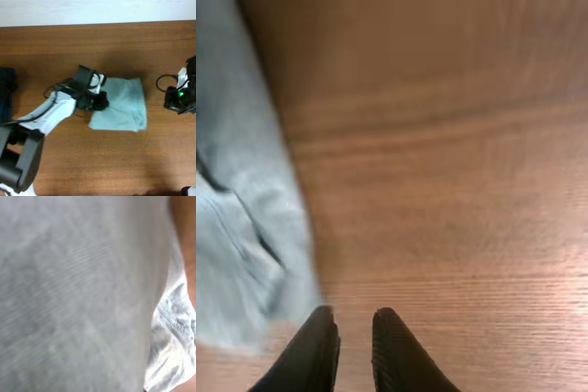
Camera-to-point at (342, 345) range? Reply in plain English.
Estimated at 0.225 m.
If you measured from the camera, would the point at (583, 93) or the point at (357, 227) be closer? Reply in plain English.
Closer: the point at (583, 93)
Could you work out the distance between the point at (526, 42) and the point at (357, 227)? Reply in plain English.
That's roughly 0.118 m.
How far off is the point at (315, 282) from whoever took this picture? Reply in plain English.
The camera is 0.213 m from the point at (315, 282).
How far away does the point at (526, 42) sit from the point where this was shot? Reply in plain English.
0.153 m, roughly.
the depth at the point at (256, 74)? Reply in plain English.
The depth is 0.173 m.
